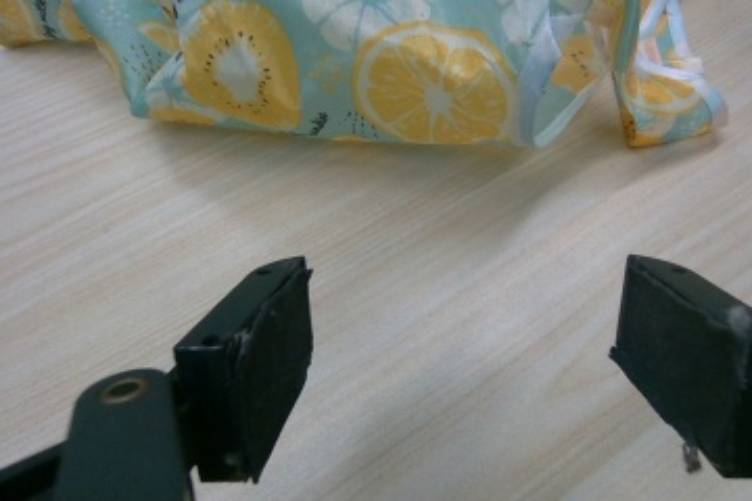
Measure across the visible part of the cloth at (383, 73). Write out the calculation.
Physical size ≈ 24.5 cm
Endpoints: (113, 73), (702, 73)
Apparent size = 702 - 113 = 589 px
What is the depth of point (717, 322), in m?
0.07
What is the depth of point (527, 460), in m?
0.12
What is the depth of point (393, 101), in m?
0.15
